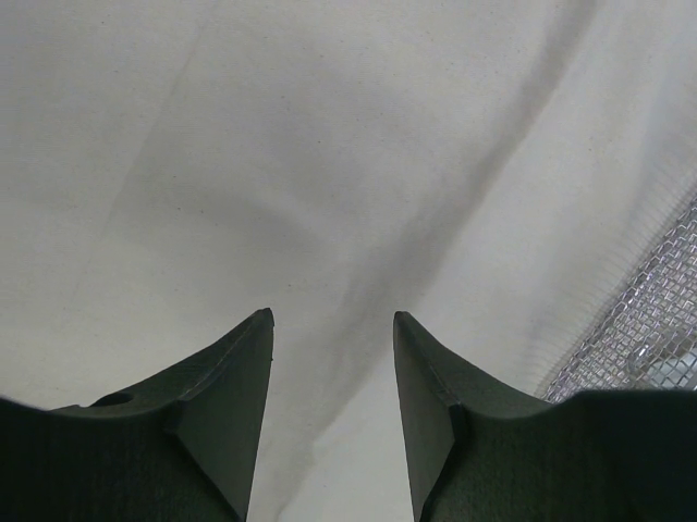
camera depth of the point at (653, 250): 23.1 centimeters
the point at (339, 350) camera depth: 21.7 centimeters
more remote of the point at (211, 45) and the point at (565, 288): the point at (565, 288)
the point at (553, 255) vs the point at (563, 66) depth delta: 3.3 centimeters
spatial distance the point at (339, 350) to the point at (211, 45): 14.6 centimeters
